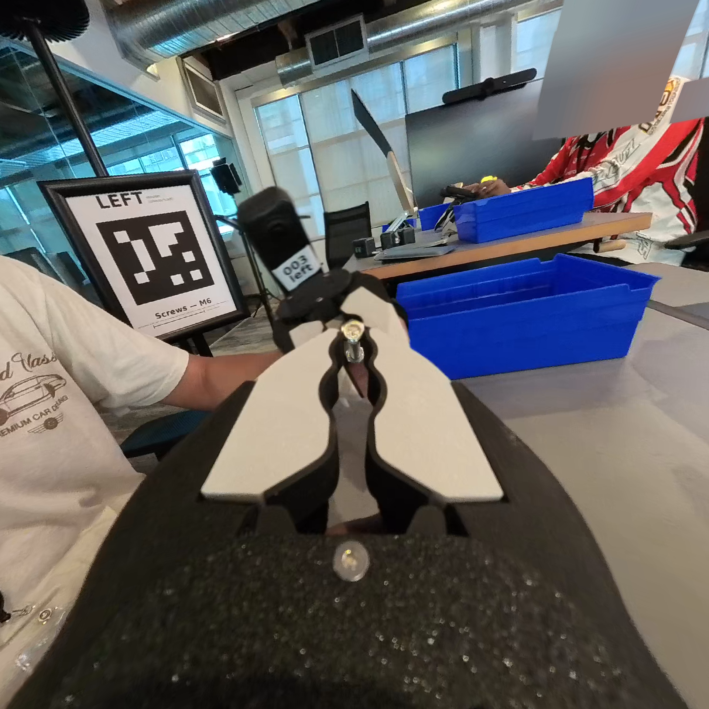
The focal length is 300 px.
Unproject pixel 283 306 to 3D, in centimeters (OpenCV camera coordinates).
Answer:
(-6.4, -4.3, 26.8)

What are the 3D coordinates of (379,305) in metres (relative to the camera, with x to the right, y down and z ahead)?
(0.018, -0.035, 0.213)

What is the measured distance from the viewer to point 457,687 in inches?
1.48

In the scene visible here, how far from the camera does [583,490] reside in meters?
0.236

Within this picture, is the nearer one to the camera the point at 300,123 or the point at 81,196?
the point at 81,196

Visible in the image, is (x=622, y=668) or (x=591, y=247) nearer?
(x=622, y=668)

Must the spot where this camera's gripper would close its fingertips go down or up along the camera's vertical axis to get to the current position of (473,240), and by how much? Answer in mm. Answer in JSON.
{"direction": "up", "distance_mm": 306}

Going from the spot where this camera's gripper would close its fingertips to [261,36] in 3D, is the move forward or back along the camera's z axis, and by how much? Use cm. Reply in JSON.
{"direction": "forward", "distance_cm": 336.9}

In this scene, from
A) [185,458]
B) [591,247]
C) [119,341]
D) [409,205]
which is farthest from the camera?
[409,205]

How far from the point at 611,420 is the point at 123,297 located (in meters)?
0.759

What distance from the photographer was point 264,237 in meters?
0.230

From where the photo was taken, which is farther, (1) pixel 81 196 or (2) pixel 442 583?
(1) pixel 81 196

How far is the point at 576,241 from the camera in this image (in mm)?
714

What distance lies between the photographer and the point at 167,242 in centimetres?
58.5

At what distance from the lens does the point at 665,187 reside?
3.133 feet

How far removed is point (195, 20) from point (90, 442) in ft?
12.270

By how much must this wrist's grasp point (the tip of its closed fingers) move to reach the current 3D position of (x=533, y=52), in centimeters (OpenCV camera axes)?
(218.0, -367.5, 348.8)

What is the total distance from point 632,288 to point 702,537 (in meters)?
0.286

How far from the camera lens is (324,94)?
423.4cm

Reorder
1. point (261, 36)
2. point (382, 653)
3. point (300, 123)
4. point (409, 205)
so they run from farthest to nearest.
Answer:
point (300, 123), point (261, 36), point (409, 205), point (382, 653)

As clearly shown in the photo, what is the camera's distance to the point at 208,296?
647 millimetres

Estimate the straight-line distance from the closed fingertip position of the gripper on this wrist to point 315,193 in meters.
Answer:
5.365

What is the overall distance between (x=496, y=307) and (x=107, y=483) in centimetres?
53.9

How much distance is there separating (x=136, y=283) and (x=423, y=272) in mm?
675

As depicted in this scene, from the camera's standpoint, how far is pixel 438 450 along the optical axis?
0.073 metres

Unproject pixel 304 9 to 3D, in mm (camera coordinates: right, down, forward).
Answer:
(-498, -3407, 2937)

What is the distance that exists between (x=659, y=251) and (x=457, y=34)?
181.07 inches
